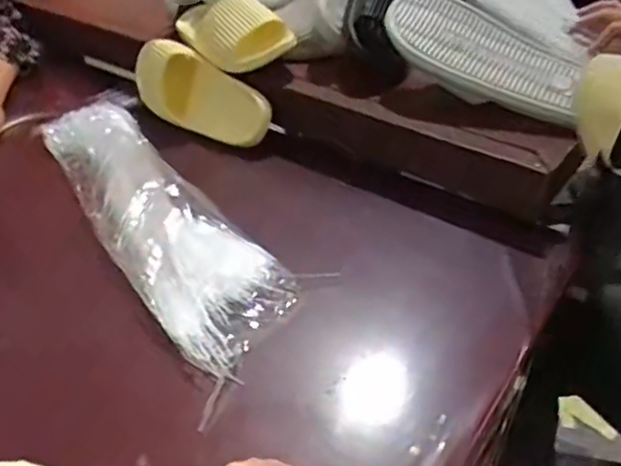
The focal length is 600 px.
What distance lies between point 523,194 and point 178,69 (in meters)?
0.480

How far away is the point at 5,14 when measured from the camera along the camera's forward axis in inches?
41.99

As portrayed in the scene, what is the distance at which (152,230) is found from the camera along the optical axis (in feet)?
2.076

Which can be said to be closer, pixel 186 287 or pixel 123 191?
pixel 186 287

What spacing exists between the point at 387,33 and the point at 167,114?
1.091 feet

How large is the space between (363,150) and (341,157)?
0.161 ft

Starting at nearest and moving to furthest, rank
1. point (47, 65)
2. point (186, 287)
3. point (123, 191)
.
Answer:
point (186, 287)
point (123, 191)
point (47, 65)

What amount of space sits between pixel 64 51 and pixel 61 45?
1.1 cm

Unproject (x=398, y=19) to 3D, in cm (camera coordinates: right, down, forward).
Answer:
(10.8, -26.2, 74.0)

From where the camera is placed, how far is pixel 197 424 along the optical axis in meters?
0.494

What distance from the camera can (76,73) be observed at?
39.49 inches

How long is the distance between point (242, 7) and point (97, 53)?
310mm

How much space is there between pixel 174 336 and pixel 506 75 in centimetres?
48.3

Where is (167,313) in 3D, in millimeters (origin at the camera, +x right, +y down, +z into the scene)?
(-133, 75, 561)

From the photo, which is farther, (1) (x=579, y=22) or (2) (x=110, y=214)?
(1) (x=579, y=22)

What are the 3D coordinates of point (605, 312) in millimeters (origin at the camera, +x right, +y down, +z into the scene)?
(363, 98, 743)

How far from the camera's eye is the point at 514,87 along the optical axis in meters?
0.738

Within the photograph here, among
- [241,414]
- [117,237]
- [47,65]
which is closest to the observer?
[241,414]

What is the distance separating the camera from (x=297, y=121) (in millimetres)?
830

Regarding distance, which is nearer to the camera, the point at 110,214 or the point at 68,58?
the point at 110,214

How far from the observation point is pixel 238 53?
815mm

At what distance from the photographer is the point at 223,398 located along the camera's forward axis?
0.513 metres

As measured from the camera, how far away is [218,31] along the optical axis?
0.826 metres
